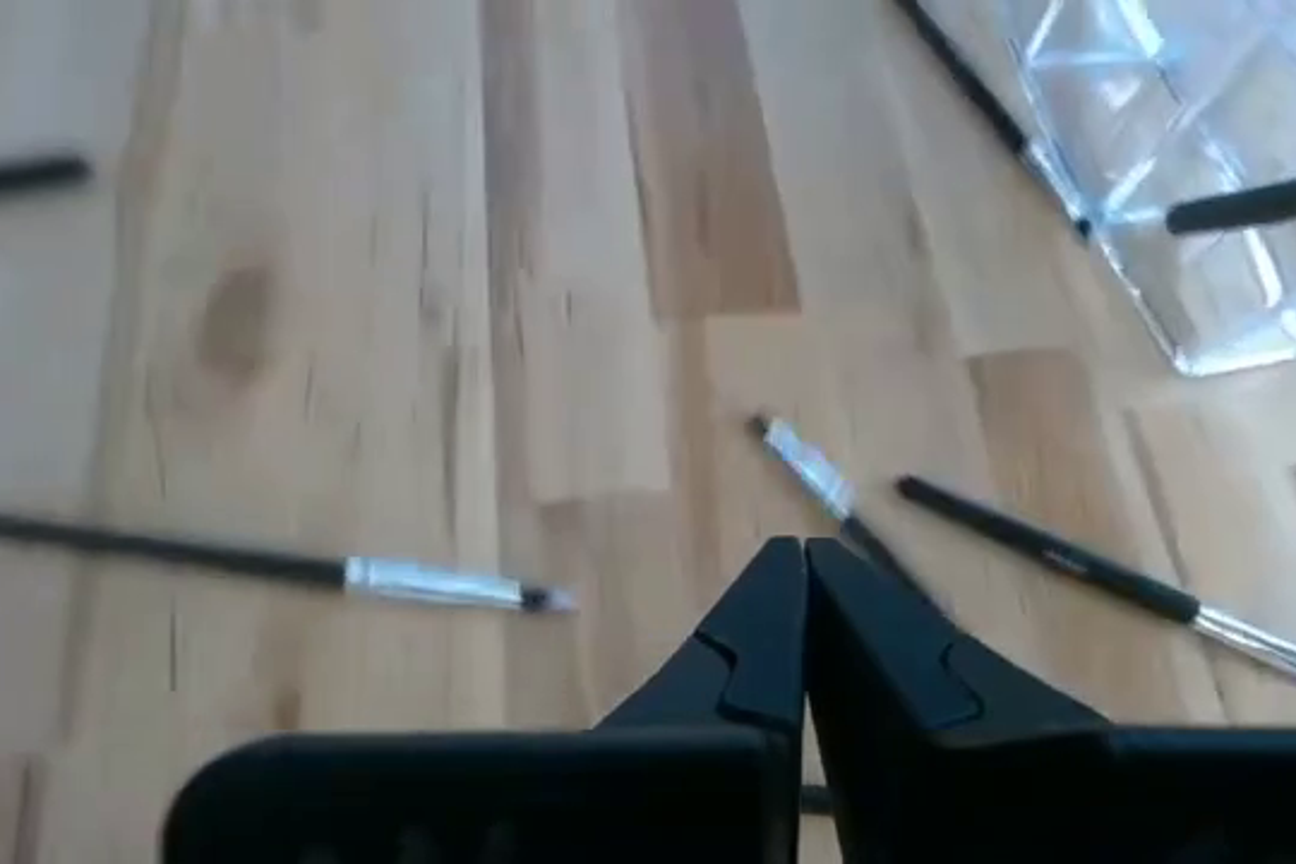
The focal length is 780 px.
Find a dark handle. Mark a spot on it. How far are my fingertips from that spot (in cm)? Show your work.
Where the fingertips would meet: at (814, 566), depth: about 10.9 cm
Dark handle: at (1086, 565), depth: about 20.3 cm
Ahead = object depth - fingertip depth = 20.3 - 10.9 = 9.4 cm
Right of the fingertips: about 8.0 cm
Down from the fingertips: about 1.6 cm
Straight-line distance = sqrt(ahead^2 + right^2 + down^2) = sqrt(9.4^2 + 8.0^2 + 1.6^2) = 12.4 cm
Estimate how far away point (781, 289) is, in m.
0.227
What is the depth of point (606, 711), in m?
0.177
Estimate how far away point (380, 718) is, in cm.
17.1
